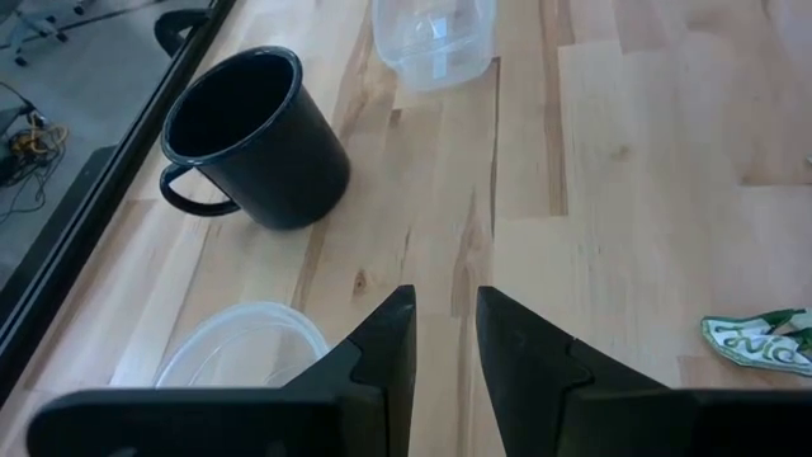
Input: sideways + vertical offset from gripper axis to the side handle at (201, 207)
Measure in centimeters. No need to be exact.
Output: Left: 17 cm and down: 3 cm
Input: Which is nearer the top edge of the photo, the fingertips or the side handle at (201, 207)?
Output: The side handle at (201, 207)
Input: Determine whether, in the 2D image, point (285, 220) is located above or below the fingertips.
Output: Above
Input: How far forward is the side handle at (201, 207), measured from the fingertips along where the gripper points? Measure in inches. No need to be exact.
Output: 8 in
